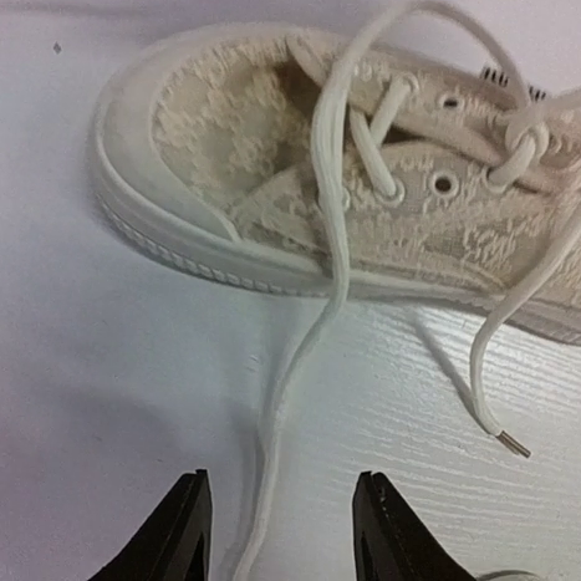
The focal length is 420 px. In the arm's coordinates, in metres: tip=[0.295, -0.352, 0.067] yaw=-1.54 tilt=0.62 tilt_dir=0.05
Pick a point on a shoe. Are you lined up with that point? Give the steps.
Shoe: pixel (495, 200)
Spot straight below the gripper: (291, 435)
Offset right in the picture ≈ 0.057 m
Offset up in the picture ≈ 0.073 m
Picture right, in the arm's axes = (cos(yaw), sin(yaw)) = (cos(-1.54), sin(-1.54)) = (0.031, -1.000)
Picture up, in the arm's axes = (-sin(yaw), cos(yaw)) = (1.000, 0.031)
Move = offset right × picture right + offset up × picture up = 0.057 × (0.031, -1.000) + 0.073 × (1.000, 0.031) = (0.075, -0.055) m
New position = tip + move = (0.295, -0.352) + (0.075, -0.055) = (0.370, -0.407) m
Distance to move = √(0.075² + (-0.055)²) = 0.093 m
Lined up (within 0.02 m)? 0.093 ≥ 0.02, so no
